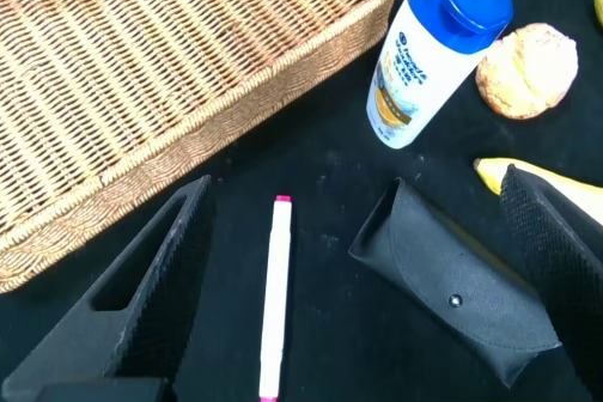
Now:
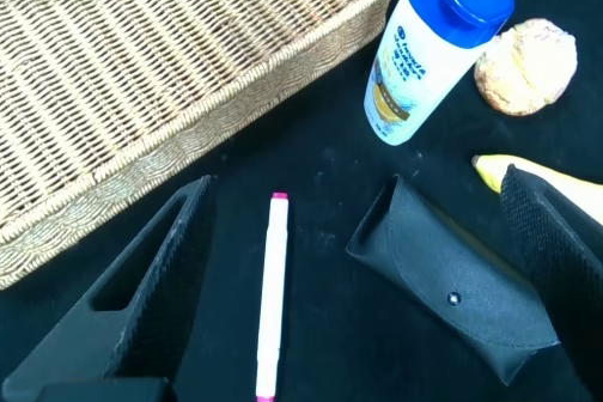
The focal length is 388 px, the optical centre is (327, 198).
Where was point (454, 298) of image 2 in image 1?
[455, 300]
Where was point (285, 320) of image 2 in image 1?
[288, 321]
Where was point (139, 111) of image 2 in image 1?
[145, 116]
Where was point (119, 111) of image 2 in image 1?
[125, 116]
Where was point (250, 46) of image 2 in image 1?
[254, 51]
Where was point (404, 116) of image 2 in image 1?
[406, 120]
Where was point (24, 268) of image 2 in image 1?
[32, 269]
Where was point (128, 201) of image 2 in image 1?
[134, 204]
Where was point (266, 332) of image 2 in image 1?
[269, 333]
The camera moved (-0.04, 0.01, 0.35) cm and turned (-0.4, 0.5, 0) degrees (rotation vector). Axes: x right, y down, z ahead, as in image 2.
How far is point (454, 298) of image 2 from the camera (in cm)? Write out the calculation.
Match in image 1: (455, 300)
Lens distortion: small
Corrected for the turn = (455, 300) rotated by (0.4, -0.5, 0) degrees = (451, 297)
Shift in x = 451 - 454 = -3 px, too small to triangulate
Estimated depth ≈ 27.6 cm
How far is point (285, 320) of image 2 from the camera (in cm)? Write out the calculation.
Match in image 1: (288, 321)
Lens distortion: small
Corrected for the turn = (288, 321) rotated by (0.4, -0.5, 0) degrees = (285, 318)
Shift in y = 318 - 320 = -2 px, too small to triangulate
Estimated depth ≈ 29.4 cm
